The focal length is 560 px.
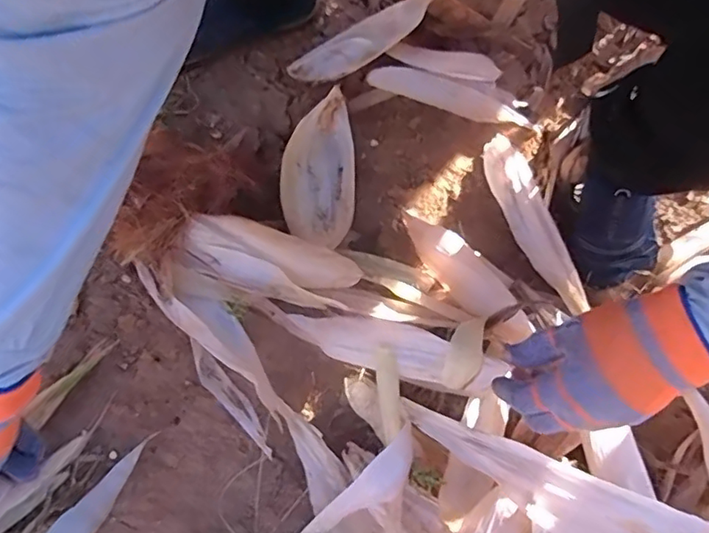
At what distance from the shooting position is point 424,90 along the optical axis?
665 millimetres

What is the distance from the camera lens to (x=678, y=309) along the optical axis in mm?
342

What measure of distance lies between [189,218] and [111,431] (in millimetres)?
209

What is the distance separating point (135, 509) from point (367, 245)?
0.327m

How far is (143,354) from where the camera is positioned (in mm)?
540

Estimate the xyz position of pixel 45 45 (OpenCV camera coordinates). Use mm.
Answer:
(-147, -105, 266)

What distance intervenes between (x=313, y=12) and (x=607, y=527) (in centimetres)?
64.4

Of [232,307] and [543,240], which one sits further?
[543,240]

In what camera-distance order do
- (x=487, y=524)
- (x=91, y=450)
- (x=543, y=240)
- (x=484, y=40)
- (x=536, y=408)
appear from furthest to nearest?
1. (x=484, y=40)
2. (x=543, y=240)
3. (x=91, y=450)
4. (x=487, y=524)
5. (x=536, y=408)

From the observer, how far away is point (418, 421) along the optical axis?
0.469 meters

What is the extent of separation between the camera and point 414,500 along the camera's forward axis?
50.9 cm

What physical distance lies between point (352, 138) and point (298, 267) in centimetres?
18.1

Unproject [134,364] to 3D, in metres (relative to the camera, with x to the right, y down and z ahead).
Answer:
(-0.211, 0.093, 0.537)

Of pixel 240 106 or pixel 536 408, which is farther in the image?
pixel 240 106

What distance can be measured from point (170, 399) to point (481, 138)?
1.448ft

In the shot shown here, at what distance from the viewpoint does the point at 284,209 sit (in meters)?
0.590

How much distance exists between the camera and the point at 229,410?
51.5cm

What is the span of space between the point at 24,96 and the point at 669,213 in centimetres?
63.5

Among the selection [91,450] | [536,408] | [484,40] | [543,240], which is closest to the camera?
[536,408]

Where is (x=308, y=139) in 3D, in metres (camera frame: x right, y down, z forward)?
(-0.052, -0.142, 0.629)

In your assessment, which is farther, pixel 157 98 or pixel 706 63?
pixel 706 63

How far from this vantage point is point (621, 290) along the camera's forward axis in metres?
0.570

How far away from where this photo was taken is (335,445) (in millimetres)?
558
